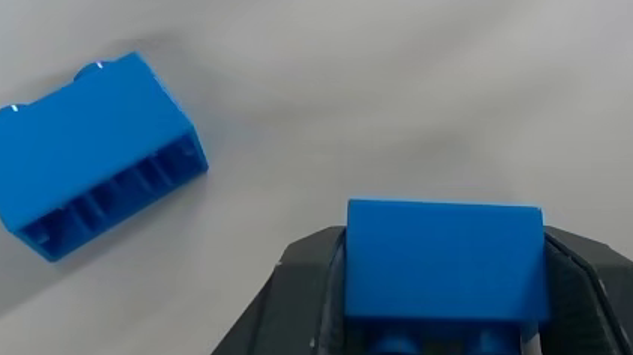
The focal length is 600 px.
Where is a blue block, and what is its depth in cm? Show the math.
Position in the image: (65, 163)
Edge pixels: (49, 94), (124, 217)
Span in the image = √((124 − 49)² + (217 − 94)²) = 144 px
True span ≈ 2.5 cm
Depth = focal length × true span / span in the image = 600 × 2.5 / 144 = 10.4 cm
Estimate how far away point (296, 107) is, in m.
0.122
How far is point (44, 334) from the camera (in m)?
0.104
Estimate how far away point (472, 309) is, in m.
0.092
